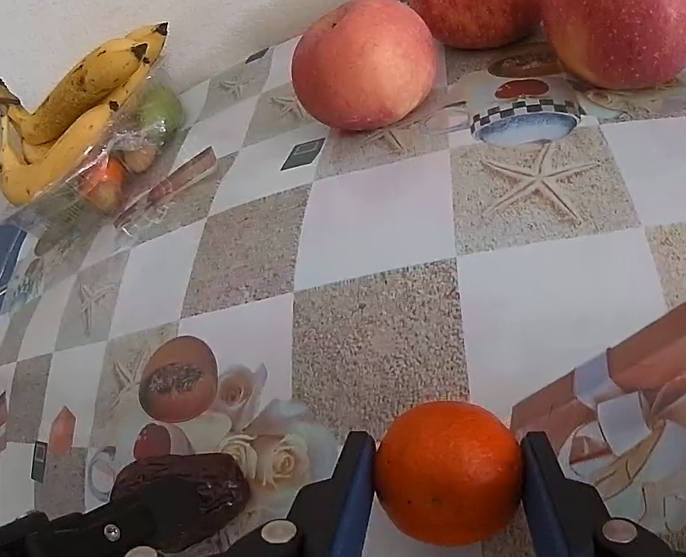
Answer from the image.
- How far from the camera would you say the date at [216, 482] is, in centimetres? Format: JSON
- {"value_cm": 14.8}
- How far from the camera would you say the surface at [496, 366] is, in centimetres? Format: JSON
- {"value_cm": 13.6}
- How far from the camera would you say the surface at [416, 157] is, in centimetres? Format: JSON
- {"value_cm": 20.0}
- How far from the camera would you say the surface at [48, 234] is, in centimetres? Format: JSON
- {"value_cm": 39.0}
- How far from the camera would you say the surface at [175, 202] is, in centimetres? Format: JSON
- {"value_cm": 27.9}
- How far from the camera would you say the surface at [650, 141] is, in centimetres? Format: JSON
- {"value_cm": 15.1}
